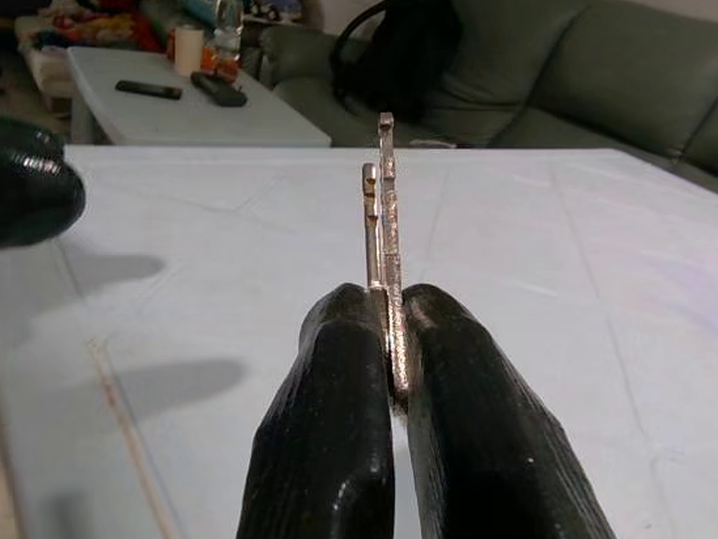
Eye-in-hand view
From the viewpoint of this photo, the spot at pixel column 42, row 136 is 15.4 cm away.
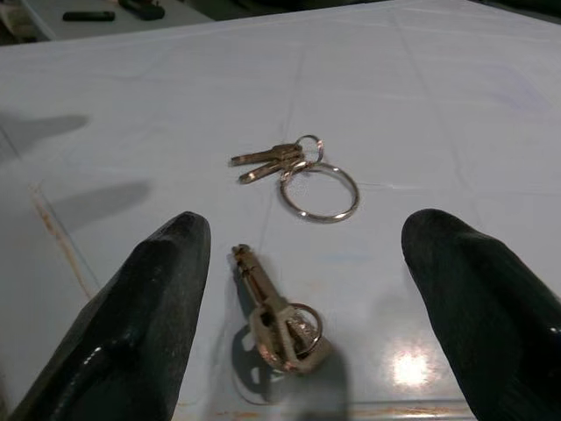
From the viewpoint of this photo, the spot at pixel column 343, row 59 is 32.5 cm away.
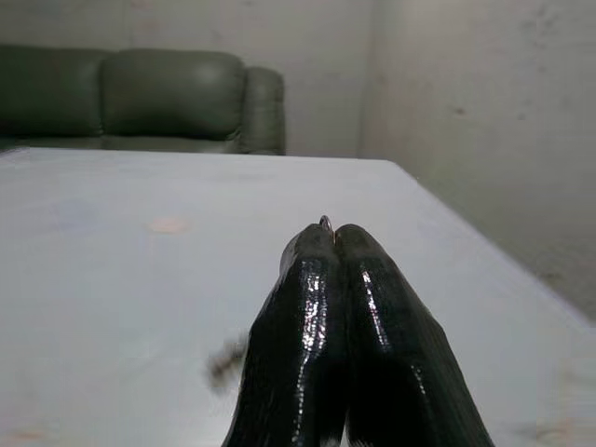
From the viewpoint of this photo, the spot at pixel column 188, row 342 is 24.7 cm away.
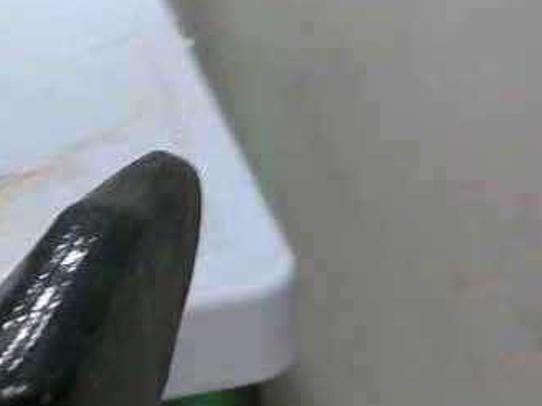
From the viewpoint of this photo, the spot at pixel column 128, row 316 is 7.1 cm away.
